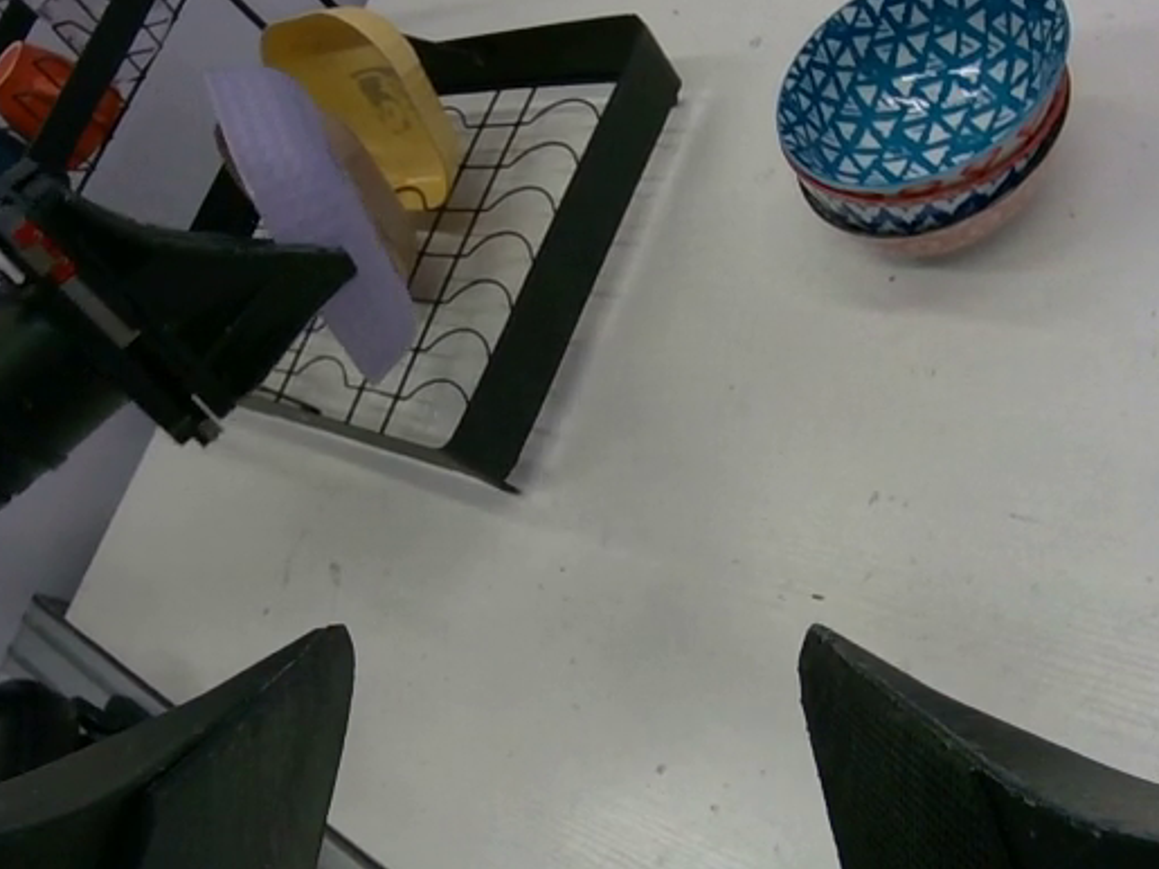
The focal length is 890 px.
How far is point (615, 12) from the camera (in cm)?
62.6
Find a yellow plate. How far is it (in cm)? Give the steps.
Pixel: (352, 61)
Endpoints: (301, 16), (456, 173)
Size in pixels = √((456 - 301)² + (173 - 16)²) = 221 px
Actual size ≈ 13.9 cm
Distance = focal length · actual size / size in pixels = 890 · 13.9 / 221 = 56.0 cm
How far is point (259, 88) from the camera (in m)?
0.38
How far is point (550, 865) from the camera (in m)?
0.43
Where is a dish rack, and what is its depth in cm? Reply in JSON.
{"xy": [563, 106], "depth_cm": 60.0}
